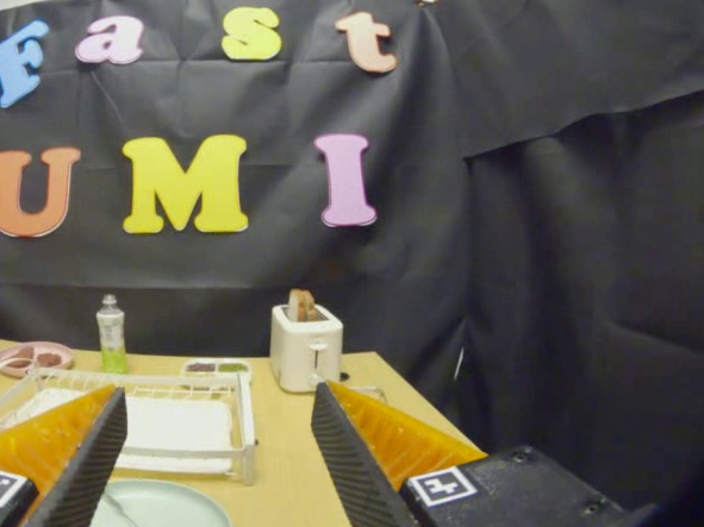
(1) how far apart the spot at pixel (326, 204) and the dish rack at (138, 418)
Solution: 32 inches.
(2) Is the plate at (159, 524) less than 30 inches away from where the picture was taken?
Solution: Yes.
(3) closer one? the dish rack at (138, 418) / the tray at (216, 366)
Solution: The dish rack.
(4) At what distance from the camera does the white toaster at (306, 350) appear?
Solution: 29 inches.
